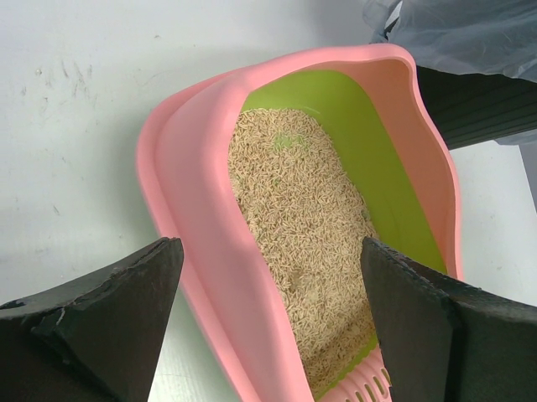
[INFO] sideways move to the litter box @ (361, 91): Right: 9.6 centimetres.
[INFO] forward distance from the fingertips along the approach axis to the litter box @ (361, 91): 23.8 centimetres.
